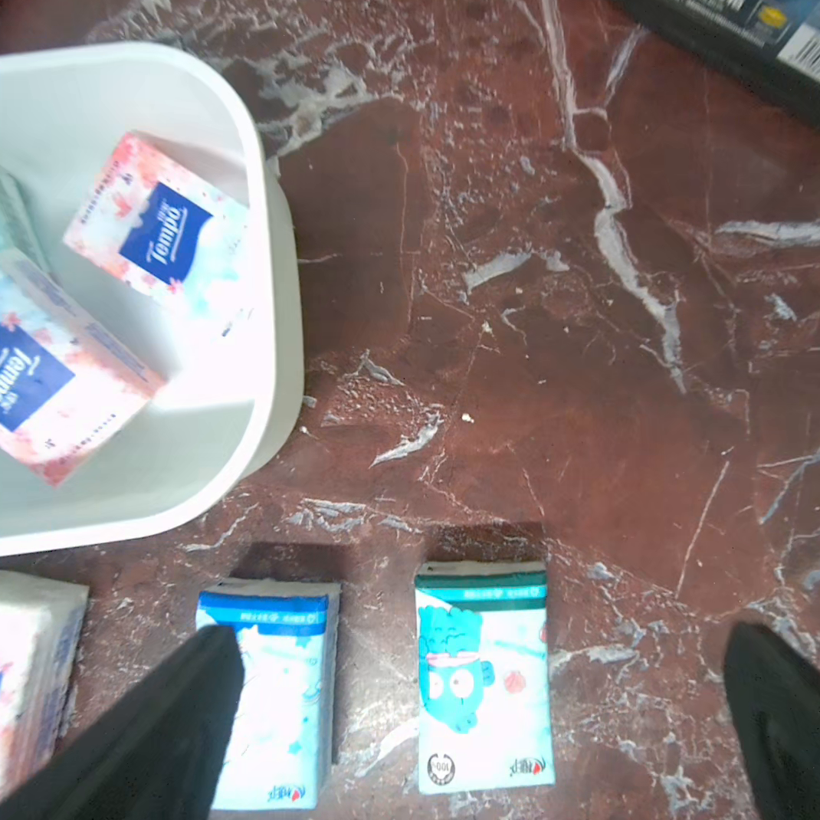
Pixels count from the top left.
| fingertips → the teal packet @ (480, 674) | 122 mm |
